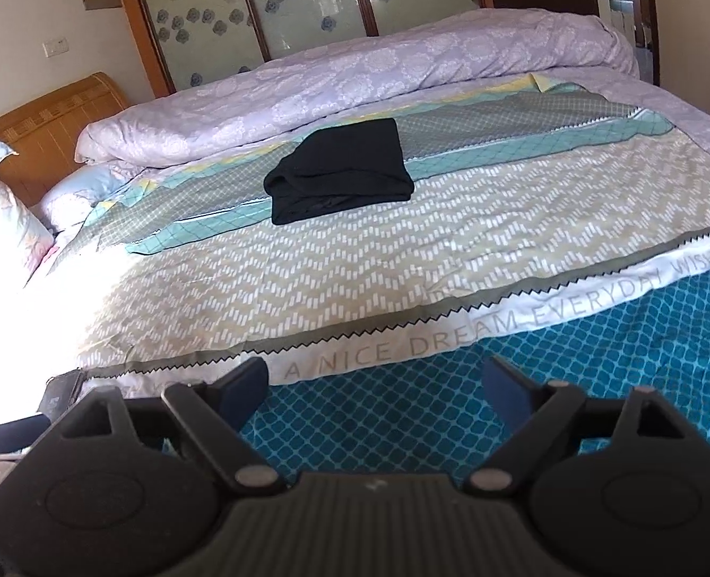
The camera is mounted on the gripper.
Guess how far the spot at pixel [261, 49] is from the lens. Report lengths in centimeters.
Looks like 199.6 centimeters.
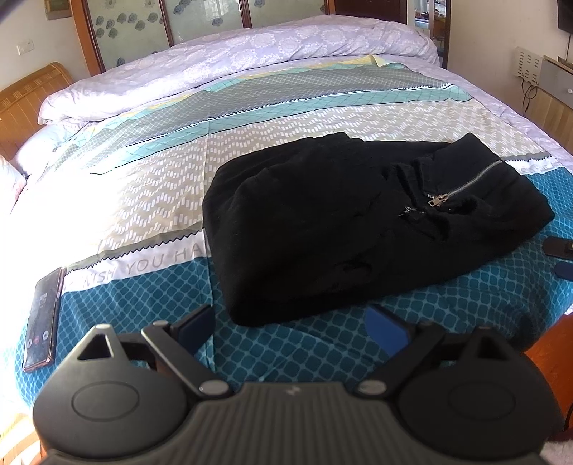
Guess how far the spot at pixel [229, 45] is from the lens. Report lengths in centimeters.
Looks like 84.1 centimeters.
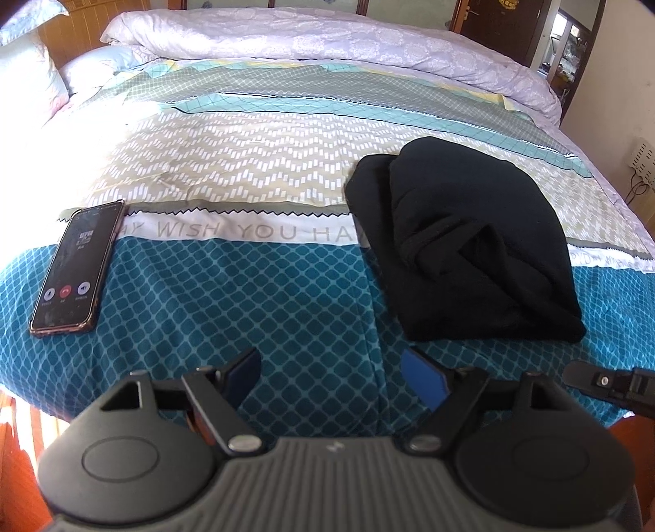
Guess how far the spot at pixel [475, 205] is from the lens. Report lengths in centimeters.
Looks like 22.0 centimeters.
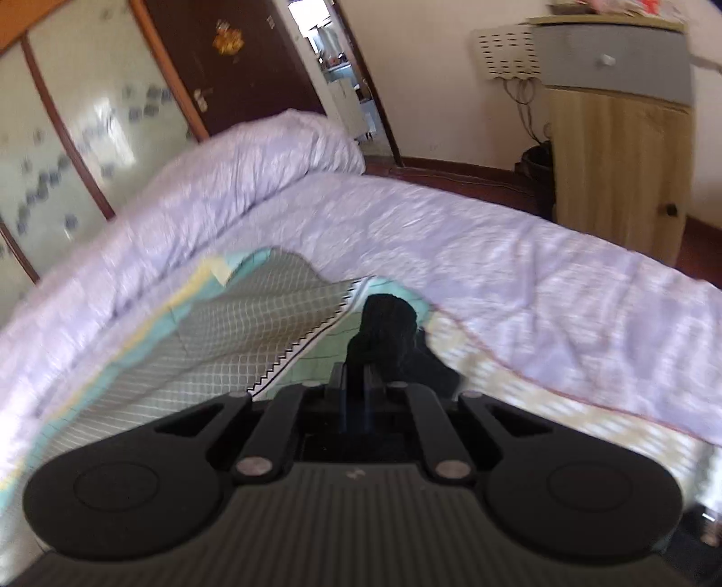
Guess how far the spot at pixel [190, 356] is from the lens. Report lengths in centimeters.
Looks like 39.5 centimeters.
